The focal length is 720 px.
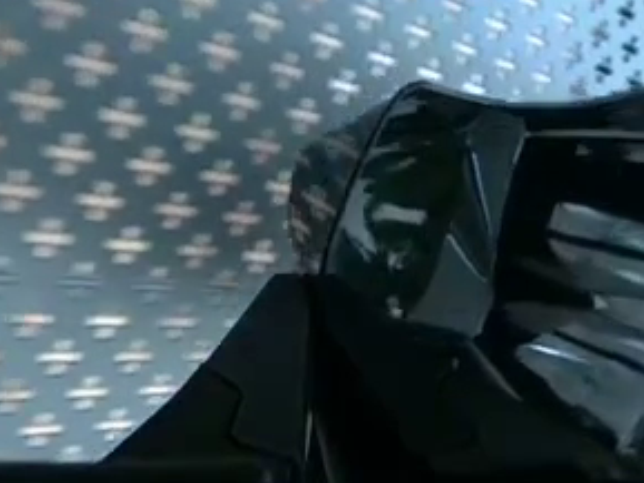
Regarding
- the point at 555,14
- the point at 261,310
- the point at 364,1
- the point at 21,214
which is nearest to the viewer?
the point at 261,310

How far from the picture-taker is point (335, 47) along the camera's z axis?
147mm

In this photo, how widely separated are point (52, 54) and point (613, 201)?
0.100 metres

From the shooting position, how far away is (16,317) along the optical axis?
12.7 centimetres

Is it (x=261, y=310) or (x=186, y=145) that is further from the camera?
(x=186, y=145)

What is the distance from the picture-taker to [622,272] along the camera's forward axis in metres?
0.136

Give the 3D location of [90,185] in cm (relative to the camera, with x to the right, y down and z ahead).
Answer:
(-4.1, -1.0, 12.6)

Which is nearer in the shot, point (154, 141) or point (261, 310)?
point (261, 310)

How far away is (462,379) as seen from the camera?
0.252 ft

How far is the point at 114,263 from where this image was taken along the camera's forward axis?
0.444ft

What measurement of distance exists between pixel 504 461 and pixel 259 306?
0.136ft

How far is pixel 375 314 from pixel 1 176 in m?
0.067

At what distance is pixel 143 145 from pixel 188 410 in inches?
2.89

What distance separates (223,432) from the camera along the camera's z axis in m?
0.063

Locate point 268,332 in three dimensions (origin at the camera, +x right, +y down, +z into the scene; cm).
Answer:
(-0.6, 1.0, 8.5)

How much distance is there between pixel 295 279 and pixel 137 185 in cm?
4.3

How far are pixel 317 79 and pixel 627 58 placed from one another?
0.350 ft

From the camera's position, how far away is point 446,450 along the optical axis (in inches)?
2.49

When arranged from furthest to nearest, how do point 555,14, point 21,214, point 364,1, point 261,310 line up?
point 555,14 > point 364,1 > point 21,214 > point 261,310

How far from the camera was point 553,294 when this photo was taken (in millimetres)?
138

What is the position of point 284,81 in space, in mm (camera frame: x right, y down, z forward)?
(-8, -32, 142)

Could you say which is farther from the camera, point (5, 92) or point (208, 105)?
point (208, 105)

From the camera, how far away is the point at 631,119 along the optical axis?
0.129 metres
